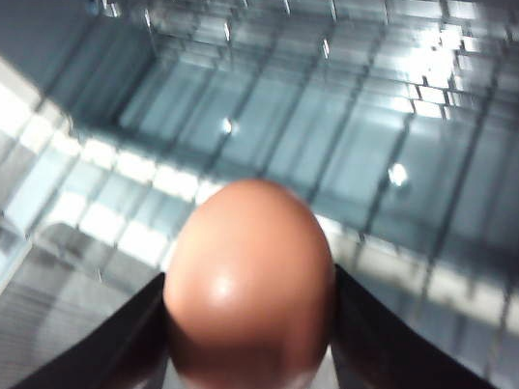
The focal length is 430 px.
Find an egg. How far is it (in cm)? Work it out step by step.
Location: (249, 294)
Edge pixels: (163, 295), (332, 295)
Size in pixels = 332 - 163 = 169 px
Real size ≈ 3.8 cm
Depth = focal length · real size / size in pixels = 430 · 3.8 / 169 = 9.7 cm
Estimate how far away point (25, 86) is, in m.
0.23
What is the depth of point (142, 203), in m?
0.25
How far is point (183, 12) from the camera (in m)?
0.28
